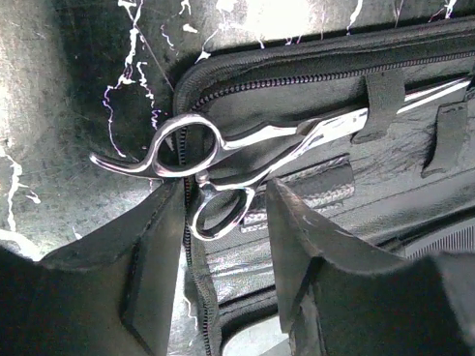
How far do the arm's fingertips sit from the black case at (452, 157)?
131 mm away.

